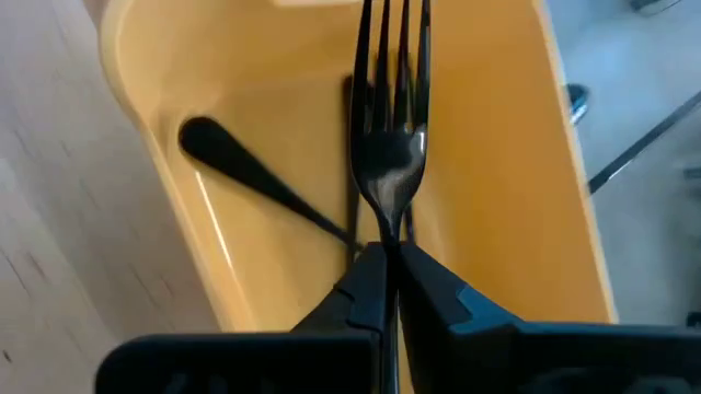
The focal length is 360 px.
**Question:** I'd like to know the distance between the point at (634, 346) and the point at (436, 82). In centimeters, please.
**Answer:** It comes to 14.5 cm.

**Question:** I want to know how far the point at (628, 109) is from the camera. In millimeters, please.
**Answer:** Close to 1924 mm.

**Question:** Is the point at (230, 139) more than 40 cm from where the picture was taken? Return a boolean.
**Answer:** False

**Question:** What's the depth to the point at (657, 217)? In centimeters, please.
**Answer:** 209.1 cm from the camera.

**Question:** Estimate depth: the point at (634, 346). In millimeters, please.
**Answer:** Around 35 mm.

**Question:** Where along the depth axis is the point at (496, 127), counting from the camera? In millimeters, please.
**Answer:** The camera is 154 mm from the point at (496, 127).

